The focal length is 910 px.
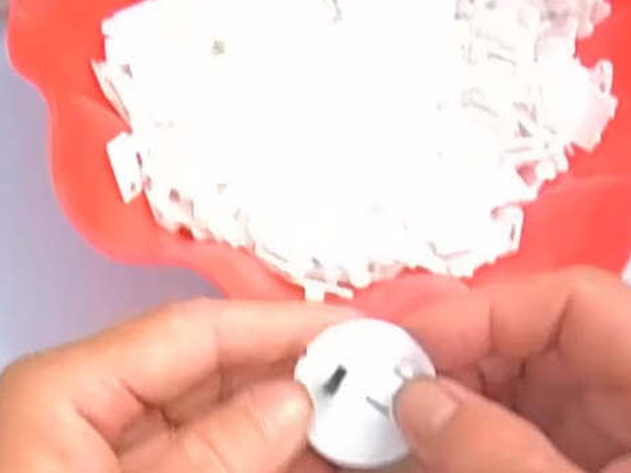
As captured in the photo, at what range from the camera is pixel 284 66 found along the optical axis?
0.35 metres

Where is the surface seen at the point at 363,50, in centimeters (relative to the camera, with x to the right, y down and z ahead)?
(1.8, -7.2, 35.7)

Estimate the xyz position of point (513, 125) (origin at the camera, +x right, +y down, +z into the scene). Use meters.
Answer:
(0.072, -0.041, 0.343)

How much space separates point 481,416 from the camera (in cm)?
19.5

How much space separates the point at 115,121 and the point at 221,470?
168mm

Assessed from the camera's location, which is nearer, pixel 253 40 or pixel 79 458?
pixel 79 458

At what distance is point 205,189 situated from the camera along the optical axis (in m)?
0.32

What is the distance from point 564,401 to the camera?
217 millimetres

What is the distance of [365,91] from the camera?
0.35 meters

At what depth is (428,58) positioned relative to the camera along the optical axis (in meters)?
0.36

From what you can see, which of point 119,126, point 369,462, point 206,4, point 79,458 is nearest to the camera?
point 79,458

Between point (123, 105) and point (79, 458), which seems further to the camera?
point (123, 105)

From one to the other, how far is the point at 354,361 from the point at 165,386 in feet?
0.14

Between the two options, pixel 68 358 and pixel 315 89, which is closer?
pixel 68 358

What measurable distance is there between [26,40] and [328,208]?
0.12 m

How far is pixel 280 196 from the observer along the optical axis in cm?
32.5

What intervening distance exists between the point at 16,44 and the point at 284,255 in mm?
115

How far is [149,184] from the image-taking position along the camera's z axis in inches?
12.28

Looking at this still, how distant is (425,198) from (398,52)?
6.1 centimetres

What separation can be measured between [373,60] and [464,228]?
77 millimetres

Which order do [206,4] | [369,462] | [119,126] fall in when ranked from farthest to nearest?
[206,4] > [119,126] > [369,462]

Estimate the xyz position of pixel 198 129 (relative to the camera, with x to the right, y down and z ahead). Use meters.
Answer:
(-0.043, -0.039, 0.327)

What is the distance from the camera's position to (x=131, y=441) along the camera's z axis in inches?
7.95
